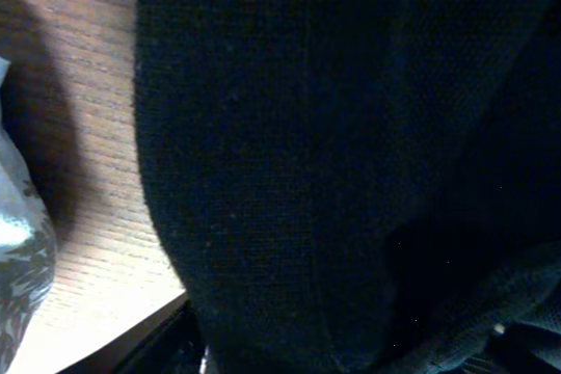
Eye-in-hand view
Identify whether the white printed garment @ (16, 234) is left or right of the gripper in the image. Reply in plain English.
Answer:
The white printed garment lies to the gripper's left.
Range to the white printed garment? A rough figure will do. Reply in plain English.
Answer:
From where the picture was taken, the white printed garment is about 7 centimetres away.
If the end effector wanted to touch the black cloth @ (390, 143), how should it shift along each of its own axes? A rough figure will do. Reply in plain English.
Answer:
Seen from the gripper's frame, the fingertips reach the black cloth by moving 2 centimetres right, 5 centimetres up and 1 centimetre back.
